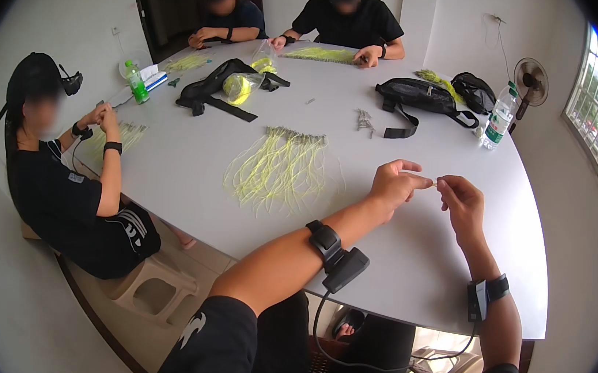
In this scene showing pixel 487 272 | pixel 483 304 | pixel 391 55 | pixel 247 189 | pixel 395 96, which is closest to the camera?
pixel 483 304

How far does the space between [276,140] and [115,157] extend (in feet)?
1.432

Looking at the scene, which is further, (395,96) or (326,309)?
(326,309)

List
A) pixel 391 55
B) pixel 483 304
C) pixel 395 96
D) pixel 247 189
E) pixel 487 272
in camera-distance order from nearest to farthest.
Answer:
pixel 483 304
pixel 487 272
pixel 247 189
pixel 395 96
pixel 391 55

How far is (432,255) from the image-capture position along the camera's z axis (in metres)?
0.340

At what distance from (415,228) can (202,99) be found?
27.74 inches

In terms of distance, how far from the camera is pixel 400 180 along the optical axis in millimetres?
344

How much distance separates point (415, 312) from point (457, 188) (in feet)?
0.743

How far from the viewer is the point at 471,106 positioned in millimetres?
642

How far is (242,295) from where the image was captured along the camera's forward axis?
252 millimetres

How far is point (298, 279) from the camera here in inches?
11.01

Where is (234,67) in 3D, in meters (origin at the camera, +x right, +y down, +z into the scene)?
(-0.231, -0.435, 0.710)

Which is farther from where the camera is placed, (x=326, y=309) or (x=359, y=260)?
(x=326, y=309)

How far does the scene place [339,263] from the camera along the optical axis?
0.289 m

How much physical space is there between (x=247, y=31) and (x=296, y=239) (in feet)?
4.337

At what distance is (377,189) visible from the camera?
0.350 meters

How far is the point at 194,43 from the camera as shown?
3.668ft

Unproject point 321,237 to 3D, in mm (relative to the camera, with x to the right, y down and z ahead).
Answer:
(29, 68, 292)

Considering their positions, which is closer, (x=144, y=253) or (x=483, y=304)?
(x=483, y=304)

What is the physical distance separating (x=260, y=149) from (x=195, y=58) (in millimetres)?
957

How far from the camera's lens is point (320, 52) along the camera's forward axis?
0.920 m

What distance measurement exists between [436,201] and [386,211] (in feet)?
0.513

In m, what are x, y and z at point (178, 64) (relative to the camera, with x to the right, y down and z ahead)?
(-0.684, -0.718, 1.014)
